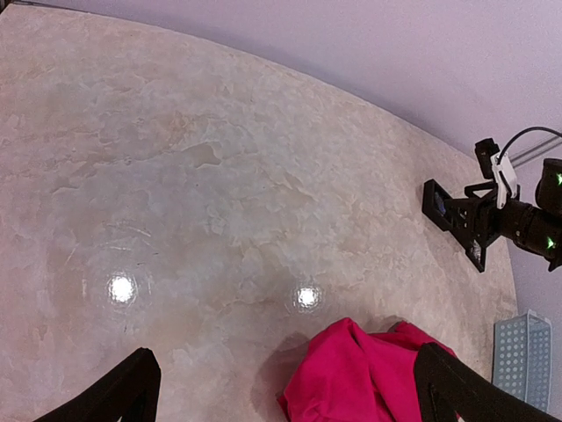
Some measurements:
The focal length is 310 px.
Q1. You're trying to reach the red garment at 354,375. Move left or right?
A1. Right, that's it.

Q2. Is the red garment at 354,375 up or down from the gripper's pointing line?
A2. You'd move down.

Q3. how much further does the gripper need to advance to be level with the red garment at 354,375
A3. Looks like 7.7 cm.

